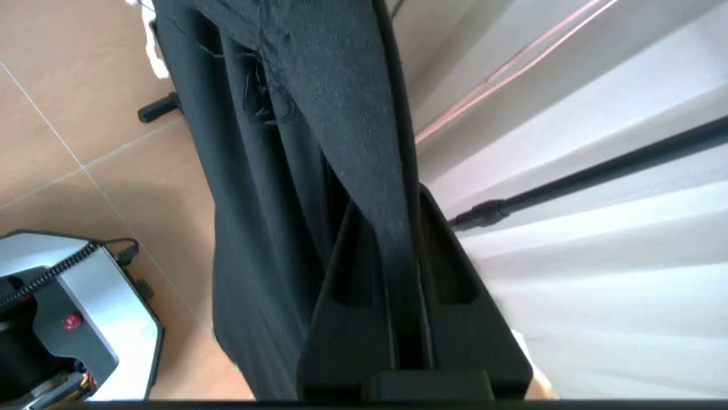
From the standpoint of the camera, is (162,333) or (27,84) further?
(27,84)

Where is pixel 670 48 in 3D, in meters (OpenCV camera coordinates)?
(0.478, -0.246, 0.557)

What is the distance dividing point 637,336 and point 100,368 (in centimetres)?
127.5

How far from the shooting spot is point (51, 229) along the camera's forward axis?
3.199 feet

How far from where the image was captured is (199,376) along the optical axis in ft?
3.371

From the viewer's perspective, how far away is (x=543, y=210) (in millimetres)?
928

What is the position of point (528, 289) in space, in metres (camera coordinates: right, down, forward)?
(0.534, 0.264, 1.168)

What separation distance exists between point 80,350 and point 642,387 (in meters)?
1.433

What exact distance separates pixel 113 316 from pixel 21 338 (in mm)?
169

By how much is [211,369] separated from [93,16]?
3.818 ft

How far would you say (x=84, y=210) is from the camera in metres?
1.016

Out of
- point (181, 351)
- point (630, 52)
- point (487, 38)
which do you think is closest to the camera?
point (630, 52)

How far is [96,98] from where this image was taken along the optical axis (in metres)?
1.100

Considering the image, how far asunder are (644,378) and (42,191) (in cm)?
172.9

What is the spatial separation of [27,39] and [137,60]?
0.920 ft

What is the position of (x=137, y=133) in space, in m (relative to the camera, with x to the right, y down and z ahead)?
(-0.691, -0.226, 1.120)

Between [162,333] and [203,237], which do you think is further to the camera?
[203,237]

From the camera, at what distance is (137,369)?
2.548 ft

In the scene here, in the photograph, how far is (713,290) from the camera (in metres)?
0.709

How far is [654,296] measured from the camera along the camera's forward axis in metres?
0.821

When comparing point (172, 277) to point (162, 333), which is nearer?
point (162, 333)

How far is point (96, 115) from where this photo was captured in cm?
108.8

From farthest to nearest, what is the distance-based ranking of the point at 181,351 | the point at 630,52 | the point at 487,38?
1. the point at 181,351
2. the point at 487,38
3. the point at 630,52
